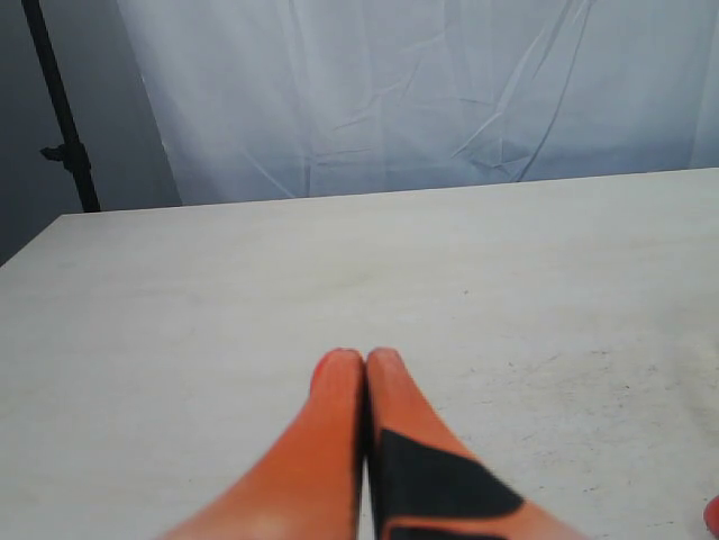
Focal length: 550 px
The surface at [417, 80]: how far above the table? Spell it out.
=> eleven centimetres
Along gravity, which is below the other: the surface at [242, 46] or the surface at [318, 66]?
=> the surface at [318, 66]
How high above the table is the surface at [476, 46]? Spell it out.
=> fourteen centimetres
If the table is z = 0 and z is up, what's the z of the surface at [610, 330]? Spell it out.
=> zero centimetres
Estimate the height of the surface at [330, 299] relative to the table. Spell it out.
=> zero centimetres
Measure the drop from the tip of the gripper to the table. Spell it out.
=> eighteen centimetres
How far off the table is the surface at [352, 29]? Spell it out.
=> seventeen centimetres
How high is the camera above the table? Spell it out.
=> twenty-seven centimetres
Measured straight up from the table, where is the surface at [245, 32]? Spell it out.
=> eighteen centimetres
